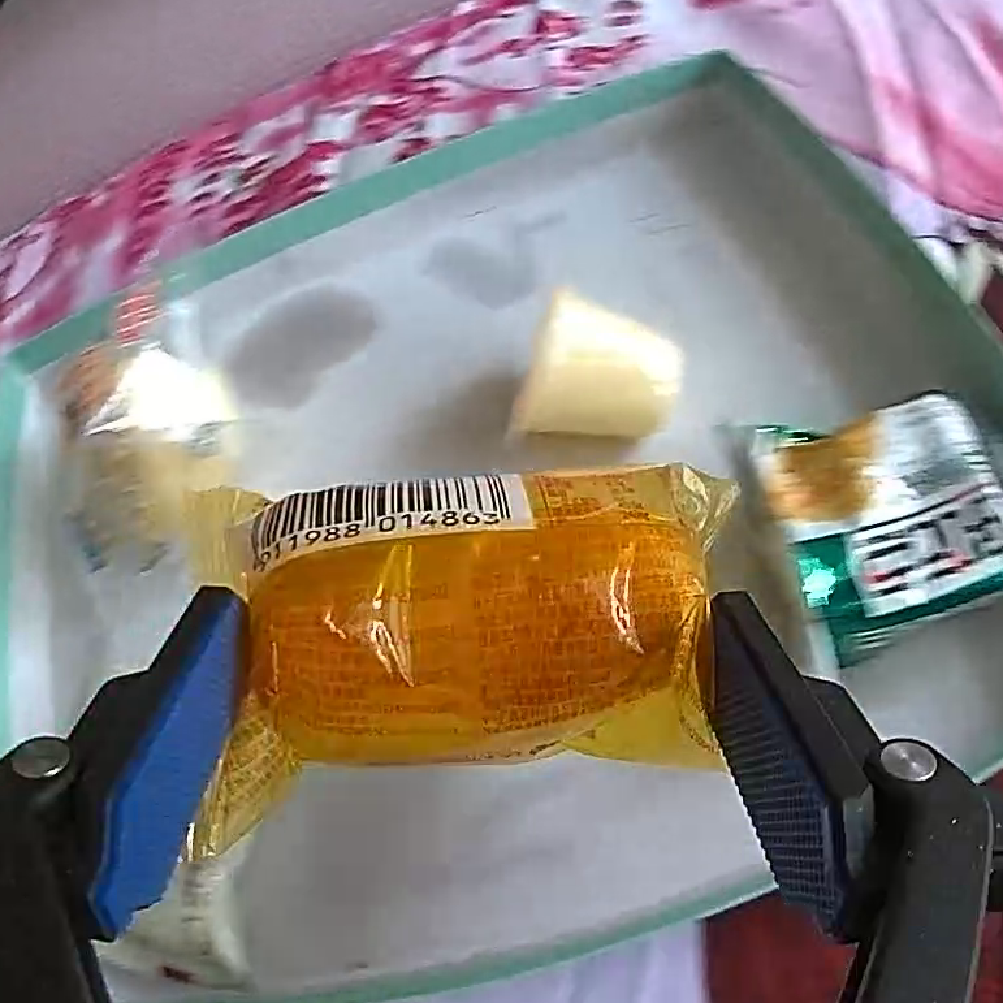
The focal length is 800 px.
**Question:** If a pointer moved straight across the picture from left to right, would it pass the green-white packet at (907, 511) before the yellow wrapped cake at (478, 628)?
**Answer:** no

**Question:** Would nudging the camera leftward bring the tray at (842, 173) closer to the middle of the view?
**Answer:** no

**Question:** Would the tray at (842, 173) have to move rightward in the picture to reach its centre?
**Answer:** no

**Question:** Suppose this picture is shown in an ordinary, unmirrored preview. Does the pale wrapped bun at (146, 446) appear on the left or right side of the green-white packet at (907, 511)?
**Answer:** left

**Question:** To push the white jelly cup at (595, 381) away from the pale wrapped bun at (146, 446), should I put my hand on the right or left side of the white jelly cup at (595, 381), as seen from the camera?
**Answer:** left

